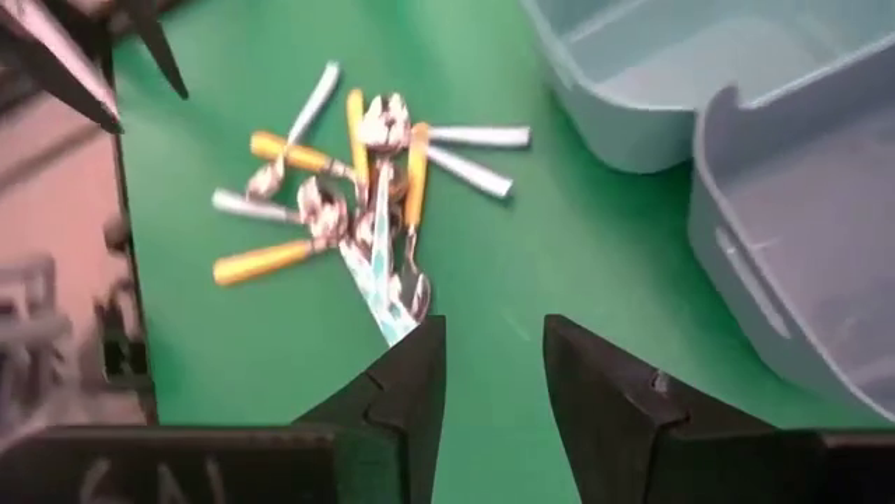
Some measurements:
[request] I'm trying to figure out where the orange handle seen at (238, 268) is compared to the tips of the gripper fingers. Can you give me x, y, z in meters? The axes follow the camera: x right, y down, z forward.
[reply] (-0.204, -0.009, 0.300)
